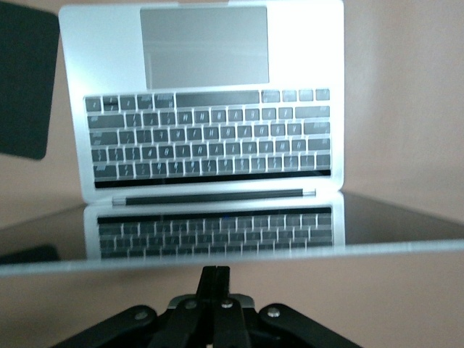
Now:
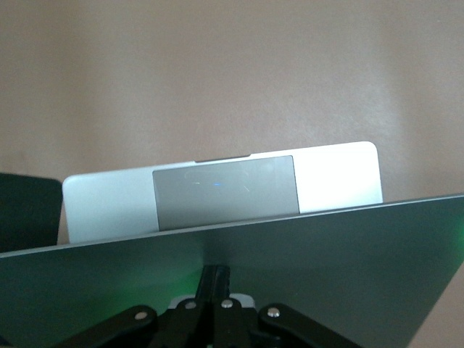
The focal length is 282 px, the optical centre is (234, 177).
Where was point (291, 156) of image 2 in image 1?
[265, 8]
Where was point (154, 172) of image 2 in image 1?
[141, 10]
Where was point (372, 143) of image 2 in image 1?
[341, 1]
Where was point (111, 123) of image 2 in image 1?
out of view
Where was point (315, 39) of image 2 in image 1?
out of view
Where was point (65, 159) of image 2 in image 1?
out of view
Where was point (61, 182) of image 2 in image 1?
[57, 13]
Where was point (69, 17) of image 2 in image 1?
out of view
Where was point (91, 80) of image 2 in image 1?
out of view
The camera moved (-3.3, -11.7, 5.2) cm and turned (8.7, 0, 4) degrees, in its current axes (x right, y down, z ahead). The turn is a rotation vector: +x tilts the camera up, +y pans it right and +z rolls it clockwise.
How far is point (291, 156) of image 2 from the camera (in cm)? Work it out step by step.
Same point in image 1: (265, 8)
Lens distortion: small
Without the rotation = (265, 8) rotated by (-8.7, 0, -4) degrees = (253, 60)
Shift in y = 60 − 156 = -96 px
Pixels from centre = 60 − 177 = -117 px
Depth = (focal length × move down − pixels from centre × move ahead) / shift = (282 × (-11.7) − (-117) × 5.2) / (-96) = (-3299.4 − (-608.4)) / (-96) = -2691 / (-96) = 28.0 cm
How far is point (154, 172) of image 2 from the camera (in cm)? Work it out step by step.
Same point in image 1: (141, 10)
Lens distortion: small
Without the rotation = (141, 10) rotated by (-8.7, 0, -4) degrees = (138, 70)
Shift in y = 70 − 172 = -102 px
Pixels from centre = 70 − 177 = -107 px
Depth = (focal length × move down − pixels from centre × move ahead) / shift = (282 × (-11.7) − (-107) × 5.2) / (-102) = (-3299.4 − (-556.4)) / (-102) = -2743 / (-102) = 26.9 cm
